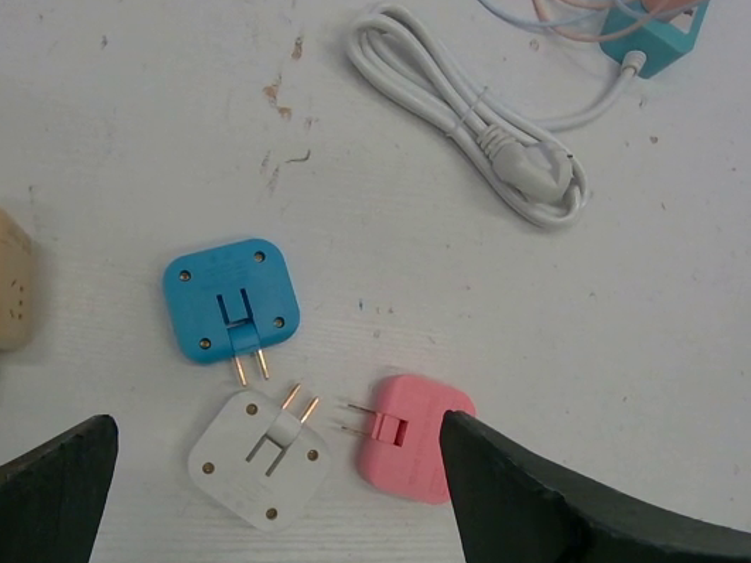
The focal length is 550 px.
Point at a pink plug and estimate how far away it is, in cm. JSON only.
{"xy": [400, 459], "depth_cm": 29.6}
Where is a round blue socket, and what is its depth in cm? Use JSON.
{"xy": [231, 294], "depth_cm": 28.1}
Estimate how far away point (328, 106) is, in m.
0.32
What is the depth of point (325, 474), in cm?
30.1
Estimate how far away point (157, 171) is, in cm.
29.3
